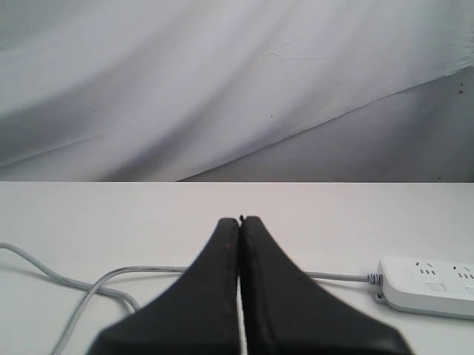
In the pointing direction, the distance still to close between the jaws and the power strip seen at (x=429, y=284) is 23 centimeters.
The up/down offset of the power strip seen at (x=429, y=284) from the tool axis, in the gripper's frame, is 20 centimeters down.
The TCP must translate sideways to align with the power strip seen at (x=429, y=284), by 21 centimeters to the right.
